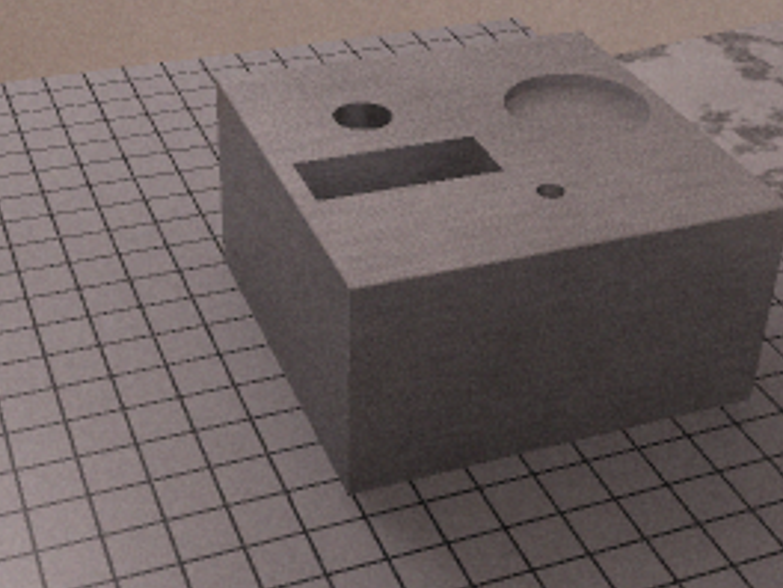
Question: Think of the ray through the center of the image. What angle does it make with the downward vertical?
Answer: 56°

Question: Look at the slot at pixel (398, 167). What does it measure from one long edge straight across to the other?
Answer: 2.5cm

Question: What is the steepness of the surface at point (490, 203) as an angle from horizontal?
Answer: 0°

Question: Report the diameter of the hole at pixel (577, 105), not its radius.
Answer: 5.1cm

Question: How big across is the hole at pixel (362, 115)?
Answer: 2.1cm

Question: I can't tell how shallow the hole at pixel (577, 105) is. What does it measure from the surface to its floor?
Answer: 0.4cm

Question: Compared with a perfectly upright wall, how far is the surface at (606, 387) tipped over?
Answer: 0°

